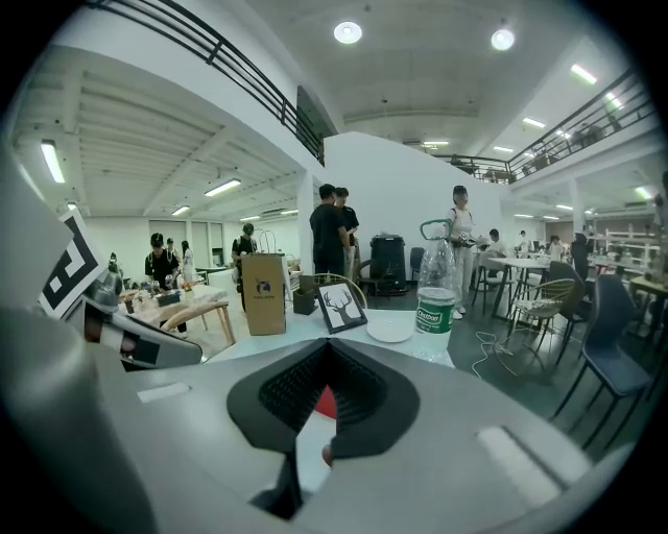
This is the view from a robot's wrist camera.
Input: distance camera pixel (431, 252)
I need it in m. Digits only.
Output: 0.315
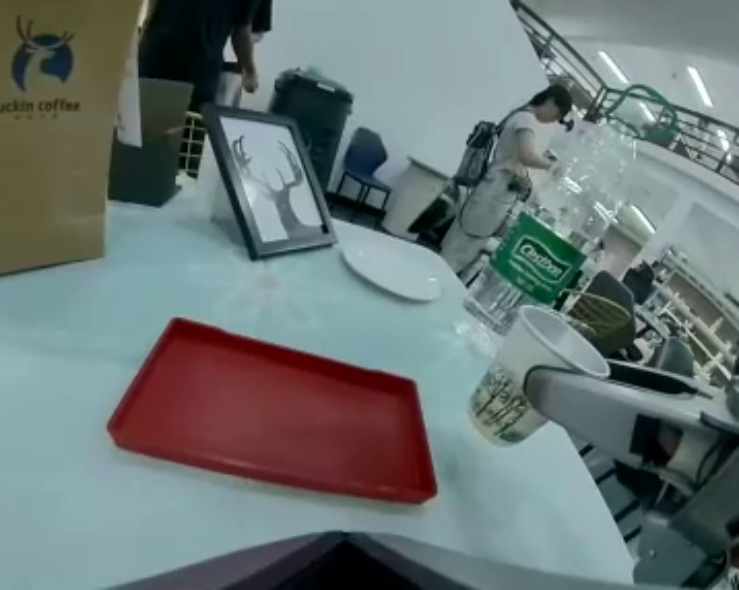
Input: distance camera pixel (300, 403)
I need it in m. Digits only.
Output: 0.201
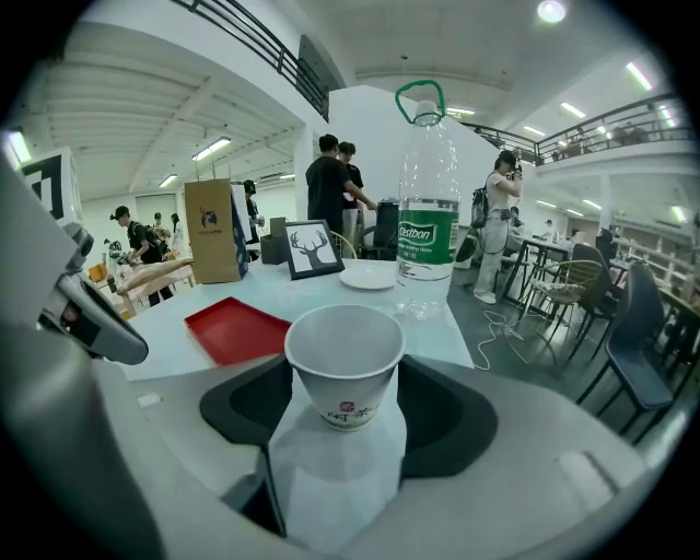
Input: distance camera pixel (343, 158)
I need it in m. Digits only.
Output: 1.834
